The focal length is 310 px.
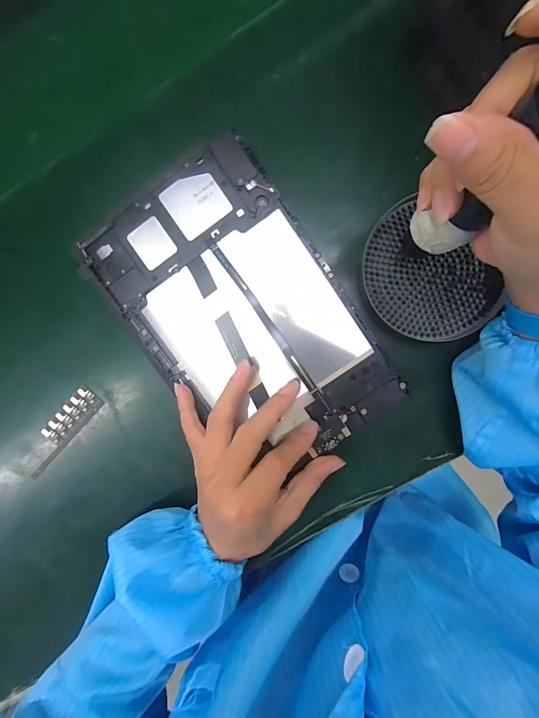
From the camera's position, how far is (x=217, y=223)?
0.23m

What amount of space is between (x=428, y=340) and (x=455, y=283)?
4.9 cm

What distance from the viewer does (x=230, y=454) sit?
209mm

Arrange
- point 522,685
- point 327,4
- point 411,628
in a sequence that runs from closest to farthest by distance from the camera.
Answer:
point 522,685
point 411,628
point 327,4

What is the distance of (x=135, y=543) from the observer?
0.774 ft

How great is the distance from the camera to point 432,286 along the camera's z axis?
0.25 meters

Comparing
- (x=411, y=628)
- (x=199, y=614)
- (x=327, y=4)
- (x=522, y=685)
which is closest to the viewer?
(x=522, y=685)

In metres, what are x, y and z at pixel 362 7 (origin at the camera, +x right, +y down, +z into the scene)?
(0.072, -0.271, 0.243)

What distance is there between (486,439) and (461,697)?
0.495 feet

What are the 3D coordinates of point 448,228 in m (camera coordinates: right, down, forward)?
(0.096, -0.070, 0.169)

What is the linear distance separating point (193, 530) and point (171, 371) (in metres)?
0.12

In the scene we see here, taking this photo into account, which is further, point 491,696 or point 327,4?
point 327,4

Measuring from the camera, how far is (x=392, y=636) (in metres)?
0.20

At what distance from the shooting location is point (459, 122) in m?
0.12

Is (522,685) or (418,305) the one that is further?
(418,305)

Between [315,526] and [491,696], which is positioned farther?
[315,526]

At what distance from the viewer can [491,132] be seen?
0.377 feet

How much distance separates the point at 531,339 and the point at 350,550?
25.1 cm

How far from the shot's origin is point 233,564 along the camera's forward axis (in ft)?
0.77

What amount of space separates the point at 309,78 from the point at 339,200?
10.2cm

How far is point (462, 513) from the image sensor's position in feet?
1.18

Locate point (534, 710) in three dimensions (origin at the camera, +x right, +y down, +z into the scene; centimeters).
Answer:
(12.8, 17.0, 15.2)

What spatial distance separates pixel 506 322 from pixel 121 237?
0.917 feet
